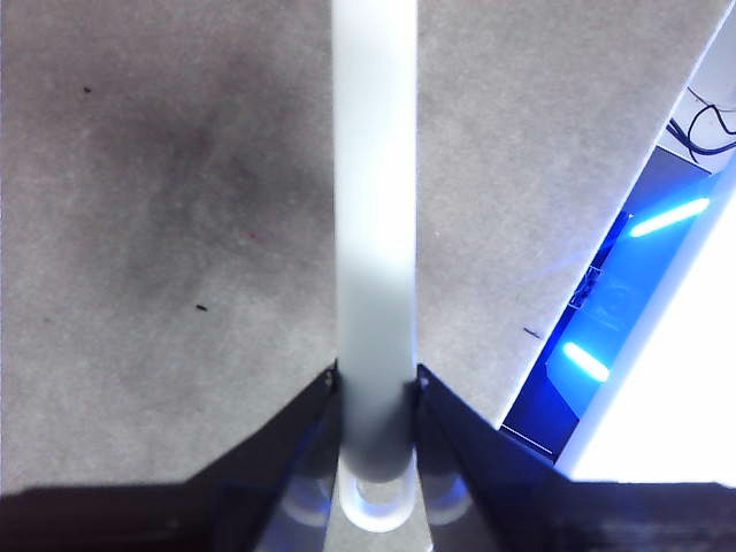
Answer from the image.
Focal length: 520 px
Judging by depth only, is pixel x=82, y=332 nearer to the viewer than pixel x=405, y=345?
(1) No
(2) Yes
1
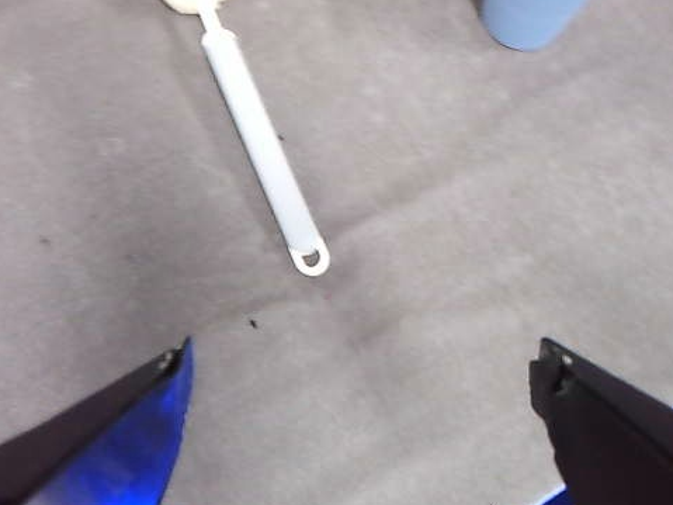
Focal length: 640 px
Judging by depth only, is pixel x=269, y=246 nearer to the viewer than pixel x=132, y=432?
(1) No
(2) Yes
1
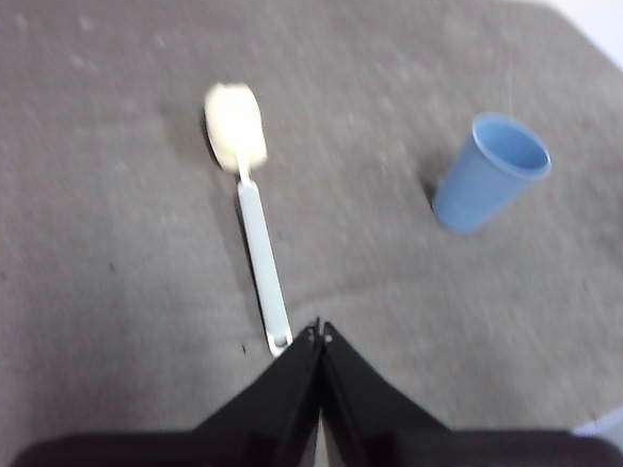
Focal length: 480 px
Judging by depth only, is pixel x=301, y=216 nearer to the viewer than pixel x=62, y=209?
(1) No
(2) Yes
1
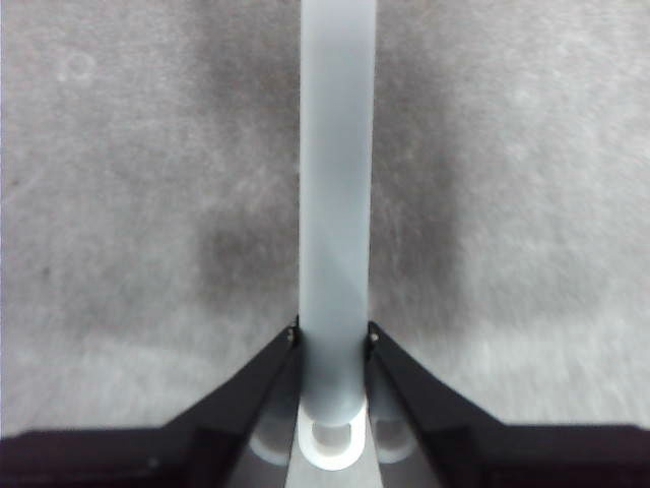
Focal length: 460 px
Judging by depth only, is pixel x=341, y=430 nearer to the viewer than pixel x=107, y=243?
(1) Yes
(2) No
1
